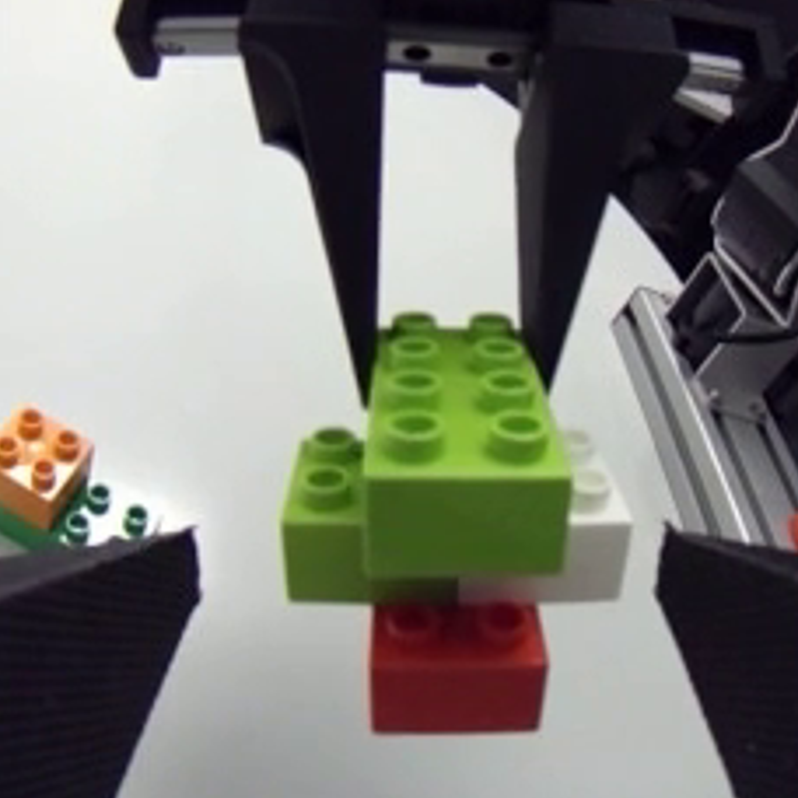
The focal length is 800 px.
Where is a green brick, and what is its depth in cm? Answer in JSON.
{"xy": [470, 477], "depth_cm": 10.9}
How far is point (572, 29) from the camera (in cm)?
15.8
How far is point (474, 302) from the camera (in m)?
0.509
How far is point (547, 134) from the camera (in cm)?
15.5
